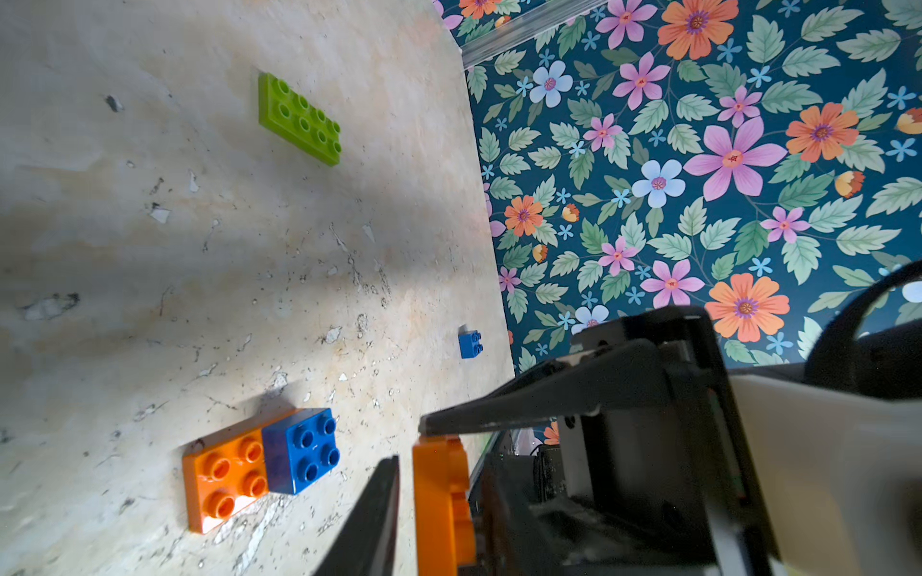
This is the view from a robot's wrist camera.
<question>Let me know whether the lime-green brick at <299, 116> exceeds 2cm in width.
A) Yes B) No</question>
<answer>A)</answer>
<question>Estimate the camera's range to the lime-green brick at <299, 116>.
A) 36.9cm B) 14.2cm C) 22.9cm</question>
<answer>C)</answer>
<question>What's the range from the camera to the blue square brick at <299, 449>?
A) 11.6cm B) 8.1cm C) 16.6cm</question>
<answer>C)</answer>
